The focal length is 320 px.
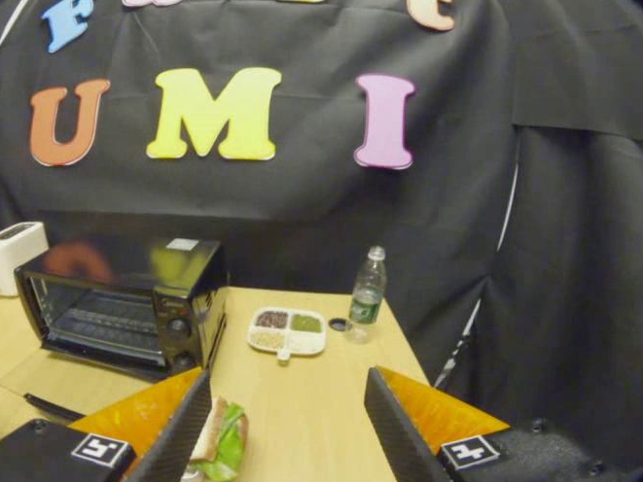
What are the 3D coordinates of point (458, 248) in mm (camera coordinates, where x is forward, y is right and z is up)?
(866, 410, -21)

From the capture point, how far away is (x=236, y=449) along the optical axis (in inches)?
10.23

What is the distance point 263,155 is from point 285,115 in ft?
0.44

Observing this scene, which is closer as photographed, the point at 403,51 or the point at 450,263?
the point at 403,51

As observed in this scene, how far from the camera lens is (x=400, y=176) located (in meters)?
0.80

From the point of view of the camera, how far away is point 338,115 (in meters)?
0.74

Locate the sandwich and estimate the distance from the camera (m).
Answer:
[222,441], 0.256 m

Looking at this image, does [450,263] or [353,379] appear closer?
[353,379]

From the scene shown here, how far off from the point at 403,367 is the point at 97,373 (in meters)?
0.56

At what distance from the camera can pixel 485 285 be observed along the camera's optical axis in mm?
901

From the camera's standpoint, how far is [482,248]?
0.87 meters

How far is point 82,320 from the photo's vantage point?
0.45 metres

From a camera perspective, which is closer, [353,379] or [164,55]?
[353,379]

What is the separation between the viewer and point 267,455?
0.31 metres

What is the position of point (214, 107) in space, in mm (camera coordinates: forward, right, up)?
(709, -266, 399)

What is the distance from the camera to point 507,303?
78.8 cm

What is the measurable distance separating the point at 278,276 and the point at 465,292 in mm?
587

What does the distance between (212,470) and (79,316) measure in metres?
0.44
